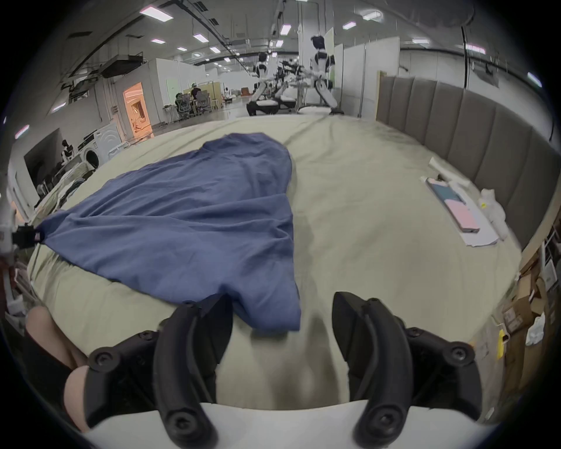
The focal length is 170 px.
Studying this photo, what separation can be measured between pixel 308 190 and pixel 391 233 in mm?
136

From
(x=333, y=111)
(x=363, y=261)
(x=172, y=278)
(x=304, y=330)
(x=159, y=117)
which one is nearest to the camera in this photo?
(x=304, y=330)

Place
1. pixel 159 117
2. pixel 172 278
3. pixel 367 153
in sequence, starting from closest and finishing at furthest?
pixel 172 278
pixel 367 153
pixel 159 117

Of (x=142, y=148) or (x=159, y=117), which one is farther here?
(x=159, y=117)

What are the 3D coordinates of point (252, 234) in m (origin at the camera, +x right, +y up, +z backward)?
(-0.028, -0.010, -0.168)

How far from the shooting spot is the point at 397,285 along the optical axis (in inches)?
5.25

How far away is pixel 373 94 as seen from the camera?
202.6 centimetres

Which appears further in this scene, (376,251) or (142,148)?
(142,148)

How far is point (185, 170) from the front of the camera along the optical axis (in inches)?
12.24

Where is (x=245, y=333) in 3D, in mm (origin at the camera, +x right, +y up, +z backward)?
(-28, -86, -112)

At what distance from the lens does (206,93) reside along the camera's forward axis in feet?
15.041

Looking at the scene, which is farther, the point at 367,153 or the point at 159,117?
the point at 159,117

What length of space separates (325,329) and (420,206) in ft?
0.852

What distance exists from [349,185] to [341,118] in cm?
78.5

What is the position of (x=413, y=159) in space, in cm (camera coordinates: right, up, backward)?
(41.0, 20.3, -38.1)

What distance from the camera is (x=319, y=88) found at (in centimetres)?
188.3

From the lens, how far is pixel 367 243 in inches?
6.85

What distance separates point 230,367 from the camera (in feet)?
0.301

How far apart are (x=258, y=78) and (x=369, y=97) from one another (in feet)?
7.801

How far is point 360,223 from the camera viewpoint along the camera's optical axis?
0.647ft

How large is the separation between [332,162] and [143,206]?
374 mm

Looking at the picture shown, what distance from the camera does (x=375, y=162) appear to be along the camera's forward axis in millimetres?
336

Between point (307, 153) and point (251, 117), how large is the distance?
67.9 centimetres
